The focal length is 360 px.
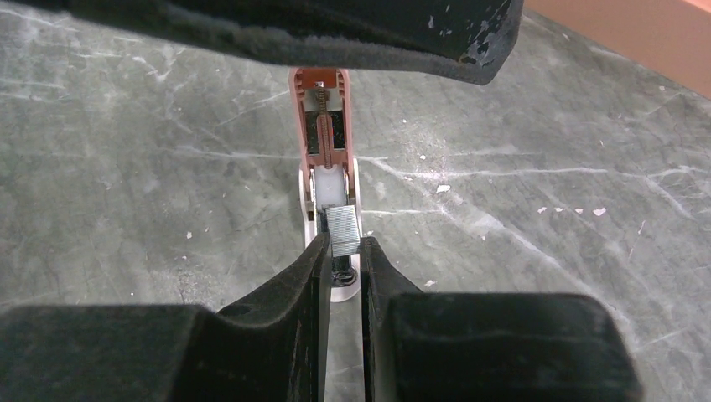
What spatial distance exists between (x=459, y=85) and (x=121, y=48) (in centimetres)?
19.7

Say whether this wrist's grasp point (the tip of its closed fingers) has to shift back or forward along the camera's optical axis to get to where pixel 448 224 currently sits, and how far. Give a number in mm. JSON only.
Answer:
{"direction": "forward", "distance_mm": 36}

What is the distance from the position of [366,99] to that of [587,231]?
13.5cm

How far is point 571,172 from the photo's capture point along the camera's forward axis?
19.4 cm

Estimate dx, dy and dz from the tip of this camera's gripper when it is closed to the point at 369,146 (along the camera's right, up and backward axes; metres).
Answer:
(0.010, 0.047, -0.046)

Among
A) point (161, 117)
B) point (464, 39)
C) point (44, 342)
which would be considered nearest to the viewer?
point (44, 342)

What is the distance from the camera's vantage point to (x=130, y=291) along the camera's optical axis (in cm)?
17.3

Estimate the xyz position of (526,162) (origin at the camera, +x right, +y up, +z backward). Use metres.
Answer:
(0.089, 0.020, -0.195)

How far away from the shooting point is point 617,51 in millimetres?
215

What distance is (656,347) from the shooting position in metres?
0.171

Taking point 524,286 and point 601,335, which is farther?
point 524,286

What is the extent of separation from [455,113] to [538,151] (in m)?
0.049

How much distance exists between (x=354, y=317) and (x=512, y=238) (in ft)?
0.291

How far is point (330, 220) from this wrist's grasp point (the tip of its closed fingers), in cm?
1.3

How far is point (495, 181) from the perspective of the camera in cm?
19.2

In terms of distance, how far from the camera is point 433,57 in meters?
0.067

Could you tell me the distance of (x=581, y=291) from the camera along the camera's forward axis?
0.582 feet

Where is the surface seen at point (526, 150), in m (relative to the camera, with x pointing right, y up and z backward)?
(0.090, 0.027, -0.197)

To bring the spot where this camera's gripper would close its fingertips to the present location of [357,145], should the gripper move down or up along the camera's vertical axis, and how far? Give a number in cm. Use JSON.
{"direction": "up", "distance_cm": 4.8}

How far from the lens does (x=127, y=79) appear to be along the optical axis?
203mm

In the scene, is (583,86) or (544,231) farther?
(583,86)

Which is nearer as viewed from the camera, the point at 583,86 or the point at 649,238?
the point at 649,238

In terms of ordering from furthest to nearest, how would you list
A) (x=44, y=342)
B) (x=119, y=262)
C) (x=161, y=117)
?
(x=161, y=117) > (x=119, y=262) > (x=44, y=342)

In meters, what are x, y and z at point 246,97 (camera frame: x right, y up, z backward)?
(-0.064, 0.057, -0.202)

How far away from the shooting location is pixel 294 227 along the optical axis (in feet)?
0.599

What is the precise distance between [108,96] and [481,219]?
8.41 inches

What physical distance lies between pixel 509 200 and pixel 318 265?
123mm
